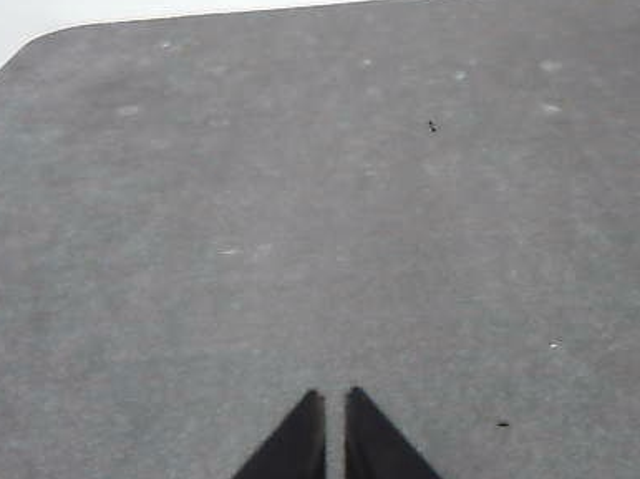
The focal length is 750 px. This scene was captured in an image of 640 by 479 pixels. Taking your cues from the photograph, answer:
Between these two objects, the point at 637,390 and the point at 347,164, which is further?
the point at 347,164

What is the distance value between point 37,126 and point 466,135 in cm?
29.8

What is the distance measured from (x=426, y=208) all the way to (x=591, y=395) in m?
0.145

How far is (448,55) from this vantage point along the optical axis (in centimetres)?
57.0

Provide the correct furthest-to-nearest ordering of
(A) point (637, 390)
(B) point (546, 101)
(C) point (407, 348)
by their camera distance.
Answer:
1. (B) point (546, 101)
2. (C) point (407, 348)
3. (A) point (637, 390)

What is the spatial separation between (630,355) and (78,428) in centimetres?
21.3

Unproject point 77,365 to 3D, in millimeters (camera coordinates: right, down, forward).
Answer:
(-101, 53, 318)

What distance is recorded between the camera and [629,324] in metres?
0.306

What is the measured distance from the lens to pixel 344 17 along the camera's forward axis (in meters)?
0.668

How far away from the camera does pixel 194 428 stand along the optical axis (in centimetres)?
28.2

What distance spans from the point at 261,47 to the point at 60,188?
24.2cm

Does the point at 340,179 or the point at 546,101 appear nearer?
the point at 340,179

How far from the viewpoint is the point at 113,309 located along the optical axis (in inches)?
13.69

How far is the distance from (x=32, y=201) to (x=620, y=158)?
335 mm

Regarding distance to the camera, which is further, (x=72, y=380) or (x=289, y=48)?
(x=289, y=48)

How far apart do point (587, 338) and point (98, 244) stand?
0.245 meters

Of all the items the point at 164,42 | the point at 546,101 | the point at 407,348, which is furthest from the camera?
the point at 164,42

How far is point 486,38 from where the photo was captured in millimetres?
589

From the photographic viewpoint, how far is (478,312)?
32.0 centimetres

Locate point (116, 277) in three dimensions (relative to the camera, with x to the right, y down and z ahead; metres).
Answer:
(-0.099, 0.019, 0.369)

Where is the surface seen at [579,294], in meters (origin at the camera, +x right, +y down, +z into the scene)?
(0.112, 0.024, 0.324)

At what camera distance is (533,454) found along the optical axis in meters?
0.257

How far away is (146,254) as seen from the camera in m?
0.384
